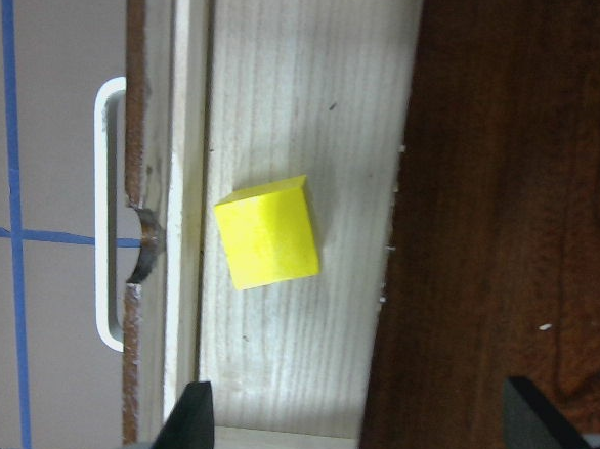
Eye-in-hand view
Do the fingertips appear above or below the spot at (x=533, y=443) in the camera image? above
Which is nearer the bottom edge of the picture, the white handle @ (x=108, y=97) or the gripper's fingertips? the gripper's fingertips
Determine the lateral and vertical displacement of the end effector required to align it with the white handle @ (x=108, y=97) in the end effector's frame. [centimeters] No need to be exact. left: 13 cm, up: 11 cm
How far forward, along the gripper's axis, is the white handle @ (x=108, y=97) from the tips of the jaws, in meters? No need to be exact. 0.11 m
